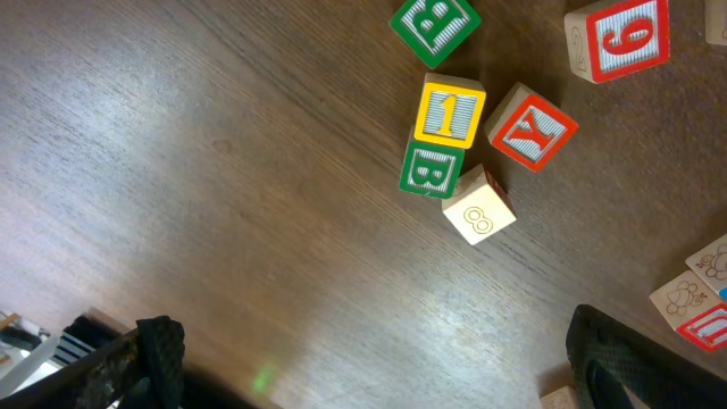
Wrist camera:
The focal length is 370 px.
Along where the gripper points, the separation between its tips and the green cube at [433, 160] is 11.7 cm.
Going by the hand-eye camera, the hand must shift toward the yellow cube at [452, 96] up.
To bring the tool in line with the pale yellow-edged cube at [478, 210], nudge it right.
The along-axis distance from the fingertips to the pale yellow-edged cube at [478, 210] works out to 11.4 cm.
